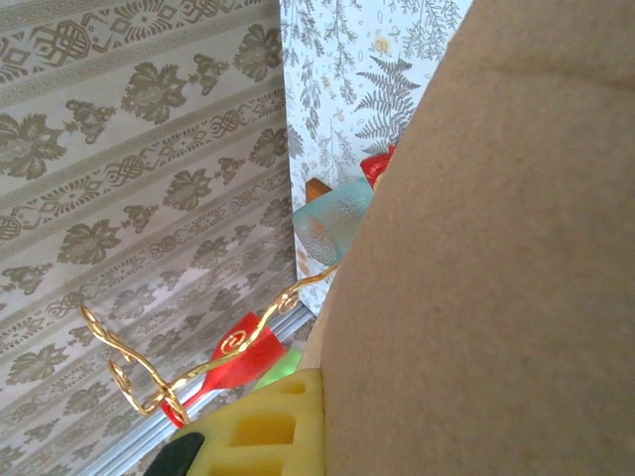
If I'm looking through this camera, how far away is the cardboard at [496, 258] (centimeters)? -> Approximately 5 cm
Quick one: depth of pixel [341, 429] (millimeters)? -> Approximately 63 mm
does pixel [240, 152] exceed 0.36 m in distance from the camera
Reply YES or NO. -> YES
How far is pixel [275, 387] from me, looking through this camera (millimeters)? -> Approximately 79 mm
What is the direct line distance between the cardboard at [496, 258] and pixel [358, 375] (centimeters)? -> Approximately 3 cm
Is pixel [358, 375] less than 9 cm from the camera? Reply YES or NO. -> YES
